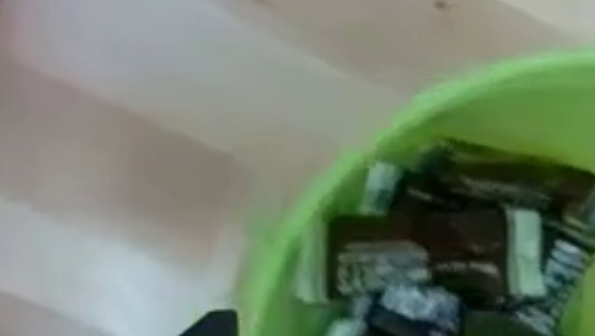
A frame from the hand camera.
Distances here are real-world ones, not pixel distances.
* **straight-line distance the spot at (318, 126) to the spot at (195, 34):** 5.2 centimeters.
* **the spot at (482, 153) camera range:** 23.5 centimeters.
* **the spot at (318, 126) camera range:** 25.4 centimeters.
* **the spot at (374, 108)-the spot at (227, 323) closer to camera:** The spot at (227, 323).
